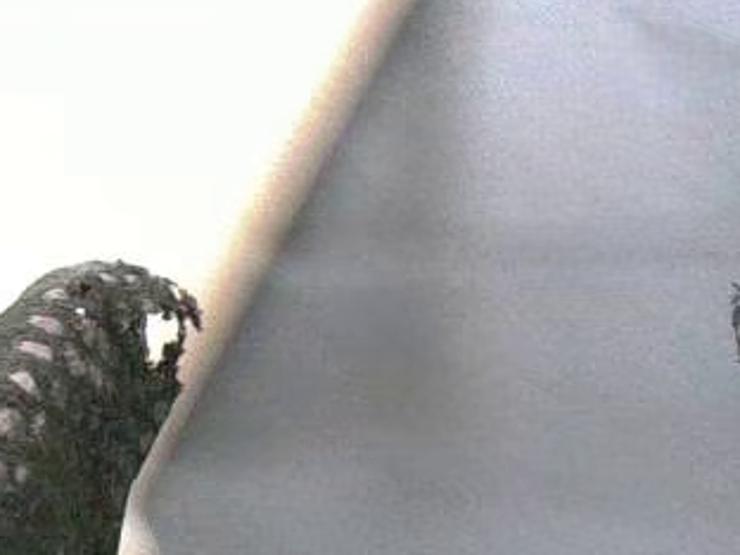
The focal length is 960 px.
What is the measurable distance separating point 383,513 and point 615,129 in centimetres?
18.7

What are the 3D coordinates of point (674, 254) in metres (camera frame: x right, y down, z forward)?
(0.094, -0.007, 0.294)

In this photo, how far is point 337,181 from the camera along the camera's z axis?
0.359m

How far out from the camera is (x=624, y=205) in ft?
1.043

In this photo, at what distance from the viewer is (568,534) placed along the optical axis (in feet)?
0.725

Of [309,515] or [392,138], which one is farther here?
[392,138]

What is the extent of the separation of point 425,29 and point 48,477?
403mm

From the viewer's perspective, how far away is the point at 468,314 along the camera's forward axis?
28.9cm

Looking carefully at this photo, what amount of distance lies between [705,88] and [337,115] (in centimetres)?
14.6

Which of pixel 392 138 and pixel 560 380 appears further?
pixel 392 138

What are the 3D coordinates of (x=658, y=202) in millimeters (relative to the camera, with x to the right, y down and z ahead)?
(95, -25, 316)

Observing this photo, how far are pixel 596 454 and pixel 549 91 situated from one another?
19.0 cm

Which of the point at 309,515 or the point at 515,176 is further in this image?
the point at 515,176

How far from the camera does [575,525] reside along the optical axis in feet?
0.730

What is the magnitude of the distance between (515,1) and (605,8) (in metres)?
0.045

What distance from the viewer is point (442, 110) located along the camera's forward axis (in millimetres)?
388

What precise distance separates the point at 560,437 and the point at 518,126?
6.26 inches

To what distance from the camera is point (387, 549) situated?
22.7 centimetres

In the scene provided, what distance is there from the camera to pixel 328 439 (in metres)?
0.258

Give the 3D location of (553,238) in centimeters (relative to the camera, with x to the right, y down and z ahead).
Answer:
(6.0, -1.3, 31.1)

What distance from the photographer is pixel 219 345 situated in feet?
0.974
